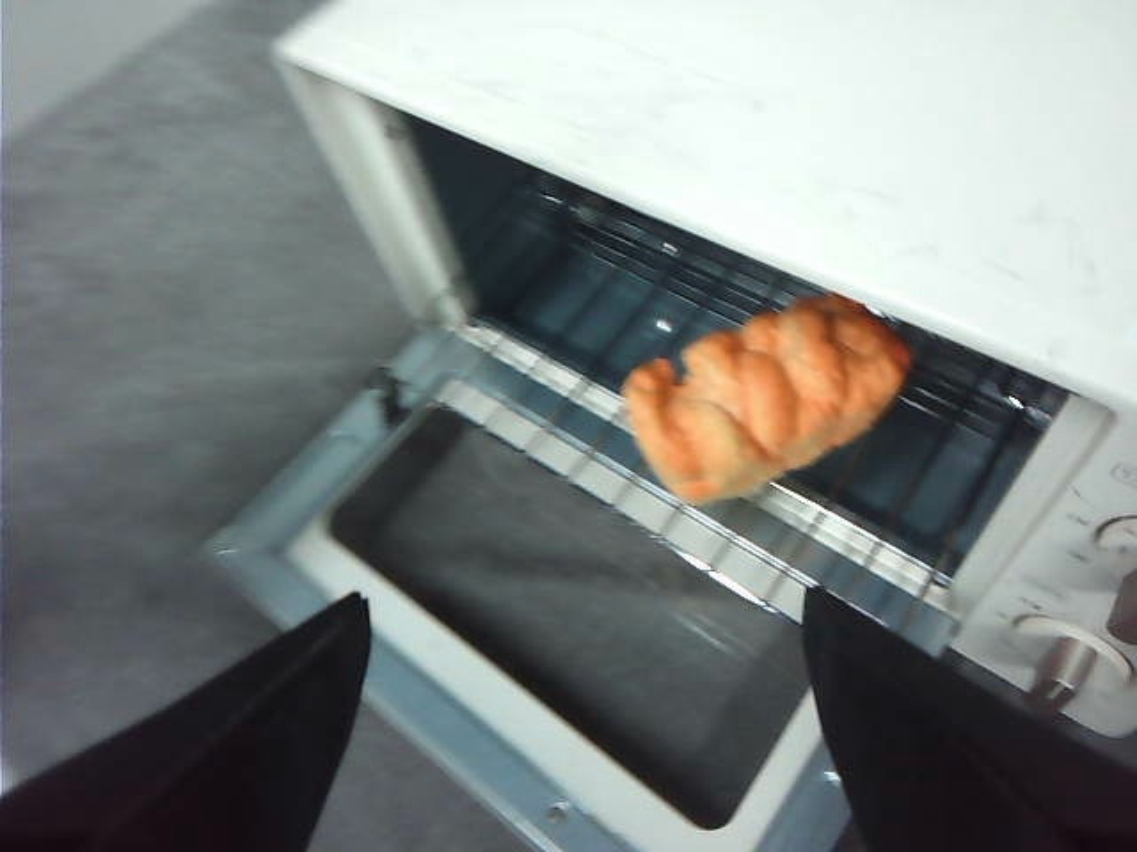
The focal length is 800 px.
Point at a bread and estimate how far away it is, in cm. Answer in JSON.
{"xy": [775, 391], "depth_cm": 28.9}
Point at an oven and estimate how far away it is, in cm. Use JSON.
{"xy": [590, 655], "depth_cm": 37.0}
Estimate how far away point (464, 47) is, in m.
0.280
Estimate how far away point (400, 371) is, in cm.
45.7
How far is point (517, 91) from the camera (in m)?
0.263
